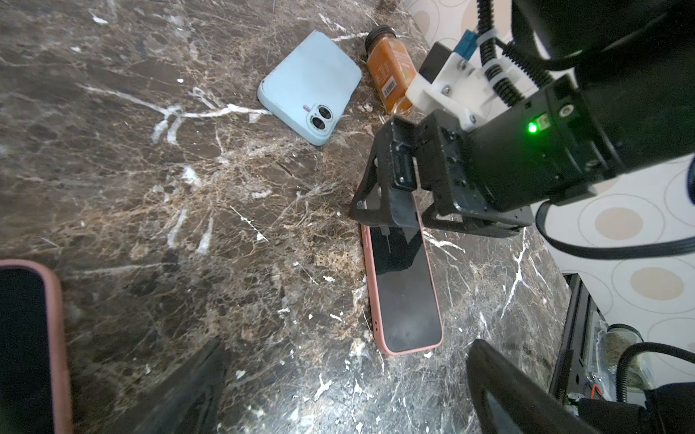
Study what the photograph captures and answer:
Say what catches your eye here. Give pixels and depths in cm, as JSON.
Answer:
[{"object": "marble table", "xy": [150, 188], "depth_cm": 14.8}, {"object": "pale blue phone", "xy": [308, 86], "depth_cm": 24.5}, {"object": "orange bottle", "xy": [389, 75], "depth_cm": 31.1}]

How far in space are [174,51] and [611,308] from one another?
0.77 m

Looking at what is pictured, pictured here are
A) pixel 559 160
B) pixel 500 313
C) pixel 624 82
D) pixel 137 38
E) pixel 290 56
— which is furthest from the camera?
pixel 500 313

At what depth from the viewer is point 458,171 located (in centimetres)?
14.6

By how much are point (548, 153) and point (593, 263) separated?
21.23 inches

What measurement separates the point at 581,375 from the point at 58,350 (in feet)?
1.71

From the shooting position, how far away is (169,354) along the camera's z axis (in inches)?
4.95

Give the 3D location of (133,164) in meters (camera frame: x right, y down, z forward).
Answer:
(-0.128, -0.030, 0.148)

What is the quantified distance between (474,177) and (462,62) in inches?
3.67

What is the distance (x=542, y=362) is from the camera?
312 mm

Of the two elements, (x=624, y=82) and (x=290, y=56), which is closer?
(x=624, y=82)

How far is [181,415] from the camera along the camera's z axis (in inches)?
2.80

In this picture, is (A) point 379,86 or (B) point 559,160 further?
(A) point 379,86

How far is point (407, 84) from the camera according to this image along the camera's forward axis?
29.7 centimetres

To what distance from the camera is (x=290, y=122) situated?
0.724 feet

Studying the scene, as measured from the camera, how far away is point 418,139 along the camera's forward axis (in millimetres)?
160

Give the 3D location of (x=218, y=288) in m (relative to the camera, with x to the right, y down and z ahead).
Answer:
(-0.076, 0.041, 0.148)

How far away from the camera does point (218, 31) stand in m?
0.22
